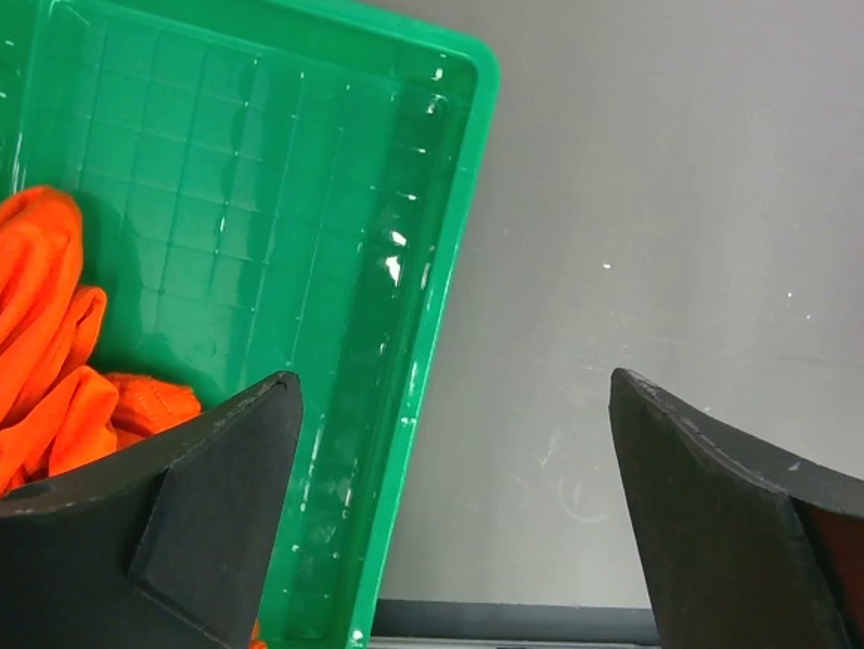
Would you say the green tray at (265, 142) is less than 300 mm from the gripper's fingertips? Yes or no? yes
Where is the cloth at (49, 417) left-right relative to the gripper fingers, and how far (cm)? left 17.9
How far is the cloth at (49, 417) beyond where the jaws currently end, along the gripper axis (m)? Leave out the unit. 0.045
